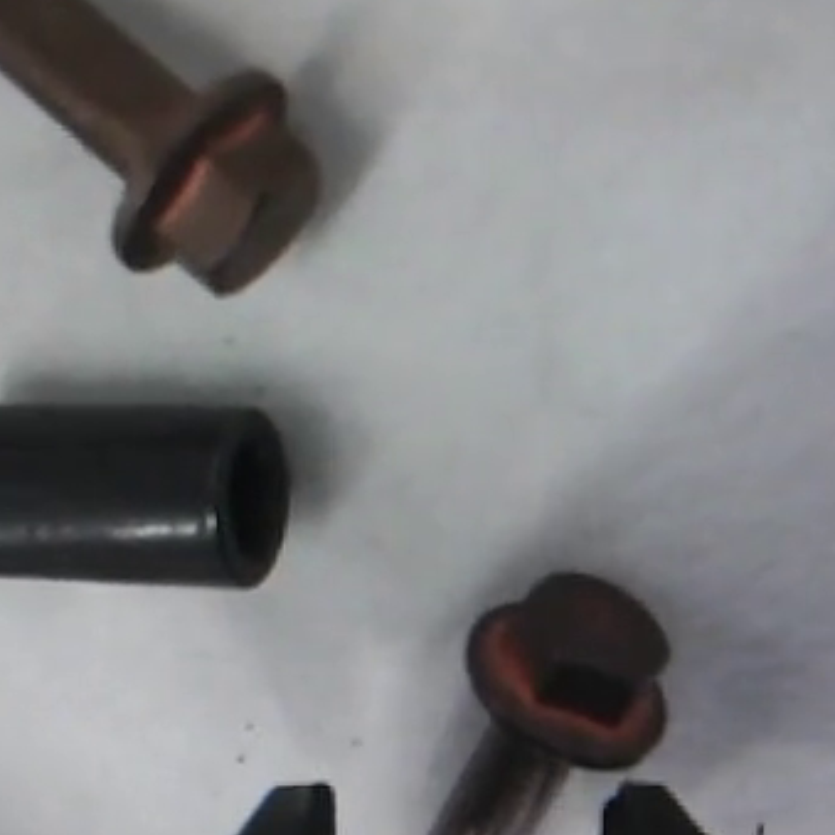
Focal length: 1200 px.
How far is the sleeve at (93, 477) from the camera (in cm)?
11.7
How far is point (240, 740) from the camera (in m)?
0.14
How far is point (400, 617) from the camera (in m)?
0.13
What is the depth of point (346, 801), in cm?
14.0
